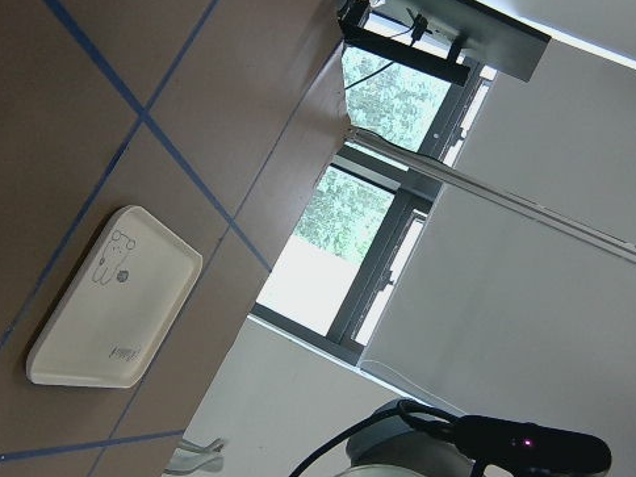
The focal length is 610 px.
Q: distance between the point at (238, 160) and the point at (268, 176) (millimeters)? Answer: 161 mm
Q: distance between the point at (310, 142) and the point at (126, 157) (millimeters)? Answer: 619 mm
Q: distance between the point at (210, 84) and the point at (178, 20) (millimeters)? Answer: 130 mm
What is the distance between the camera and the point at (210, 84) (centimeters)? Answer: 75.5 cm
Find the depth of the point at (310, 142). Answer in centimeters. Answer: 123.6 cm
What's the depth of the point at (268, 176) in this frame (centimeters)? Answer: 109.8 cm
